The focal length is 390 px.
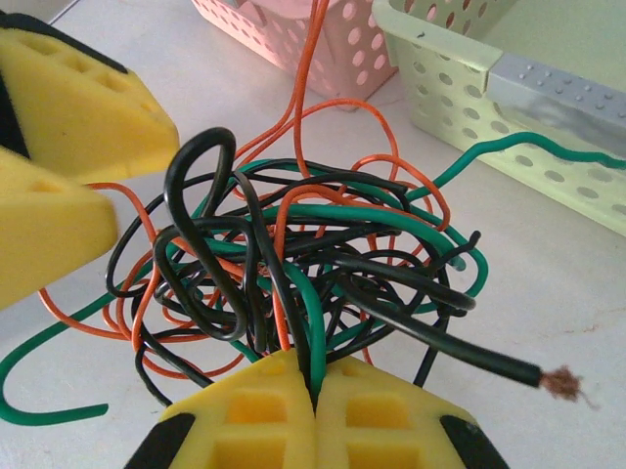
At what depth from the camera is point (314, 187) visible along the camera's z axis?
10.0cm

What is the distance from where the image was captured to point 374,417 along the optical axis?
0.242ft

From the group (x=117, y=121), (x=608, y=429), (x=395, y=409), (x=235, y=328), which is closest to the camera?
(x=395, y=409)

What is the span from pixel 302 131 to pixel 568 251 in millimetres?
166

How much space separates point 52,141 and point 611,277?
0.230 meters

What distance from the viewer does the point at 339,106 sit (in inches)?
9.74

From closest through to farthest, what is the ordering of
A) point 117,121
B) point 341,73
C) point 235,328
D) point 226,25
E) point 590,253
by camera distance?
1. point 235,328
2. point 117,121
3. point 590,253
4. point 341,73
5. point 226,25

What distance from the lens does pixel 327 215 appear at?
0.300ft

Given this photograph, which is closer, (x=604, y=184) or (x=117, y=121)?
(x=117, y=121)

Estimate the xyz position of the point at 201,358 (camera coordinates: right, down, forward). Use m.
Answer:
(-0.061, 0.068, 0.211)

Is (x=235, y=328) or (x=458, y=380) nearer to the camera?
(x=235, y=328)

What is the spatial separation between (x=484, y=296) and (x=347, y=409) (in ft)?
0.439

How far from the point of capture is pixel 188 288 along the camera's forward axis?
9.5 centimetres

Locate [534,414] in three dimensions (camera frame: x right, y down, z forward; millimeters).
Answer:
(92, 75, 157)

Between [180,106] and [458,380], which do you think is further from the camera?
[180,106]

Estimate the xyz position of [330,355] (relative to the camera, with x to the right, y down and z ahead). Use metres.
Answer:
(0.004, 0.028, 0.088)

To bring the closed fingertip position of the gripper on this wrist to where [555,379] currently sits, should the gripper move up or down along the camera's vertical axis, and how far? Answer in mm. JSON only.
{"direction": "down", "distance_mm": 27}

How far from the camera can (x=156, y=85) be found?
1.056 ft

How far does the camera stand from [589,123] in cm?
12.1

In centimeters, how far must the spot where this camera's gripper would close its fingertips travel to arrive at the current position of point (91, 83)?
11.2

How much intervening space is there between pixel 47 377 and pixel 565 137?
30.1cm

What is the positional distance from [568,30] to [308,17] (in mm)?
159

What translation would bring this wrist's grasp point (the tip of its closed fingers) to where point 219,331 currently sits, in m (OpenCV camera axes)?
(-0.024, -0.010, 0.001)

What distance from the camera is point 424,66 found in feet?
0.547

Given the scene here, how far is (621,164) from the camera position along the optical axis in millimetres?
132

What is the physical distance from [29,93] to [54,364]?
0.187 meters

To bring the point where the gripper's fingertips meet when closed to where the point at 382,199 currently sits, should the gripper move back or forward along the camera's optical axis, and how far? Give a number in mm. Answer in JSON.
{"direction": "forward", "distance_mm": 20}
